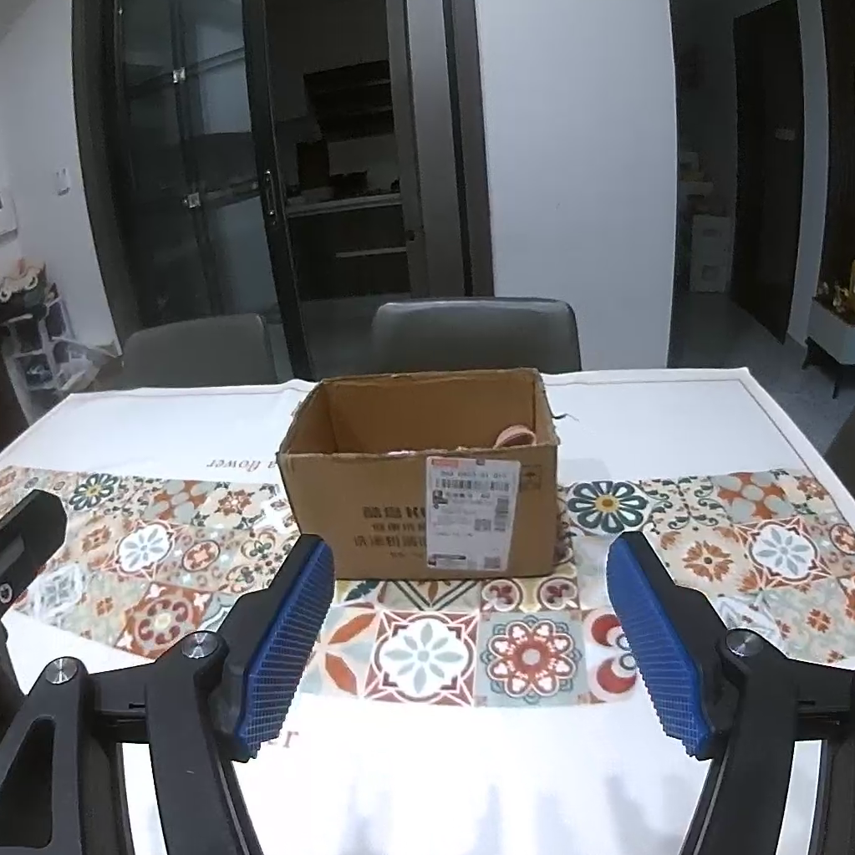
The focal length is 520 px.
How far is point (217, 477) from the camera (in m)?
0.641
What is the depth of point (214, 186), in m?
1.593
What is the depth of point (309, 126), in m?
3.279
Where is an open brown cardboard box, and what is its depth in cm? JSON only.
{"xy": [420, 490], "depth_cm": 41.2}
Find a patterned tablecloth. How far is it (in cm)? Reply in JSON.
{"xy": [529, 653], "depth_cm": 38.9}
